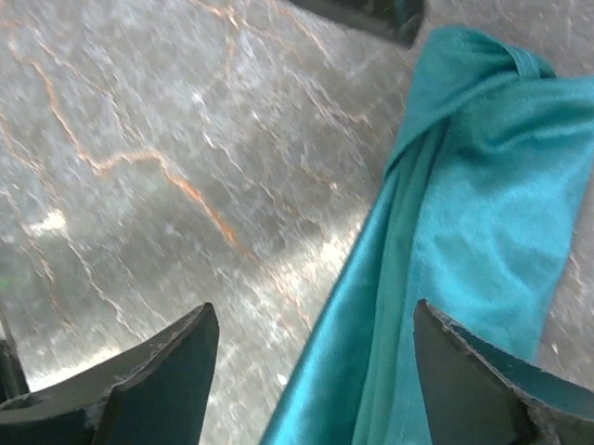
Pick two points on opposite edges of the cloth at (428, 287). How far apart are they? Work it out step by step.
Physical size ≈ 9.4 cm
Endpoints: (349, 255), (540, 334)
Size in the image = √((540 - 349)² + (334 - 255)²) = 207 px
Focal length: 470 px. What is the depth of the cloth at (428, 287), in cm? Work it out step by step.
Distance from the camera = focal length · physical size / size in the image = 470 · 9.4 / 207 = 21.3 cm
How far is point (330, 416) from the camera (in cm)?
22.9
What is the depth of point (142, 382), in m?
0.086
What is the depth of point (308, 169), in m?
0.254
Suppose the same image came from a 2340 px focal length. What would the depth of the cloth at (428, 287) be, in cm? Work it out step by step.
Distance from the camera = focal length · physical size / size in the image = 2340 · 9.4 / 207 = 106.3 cm
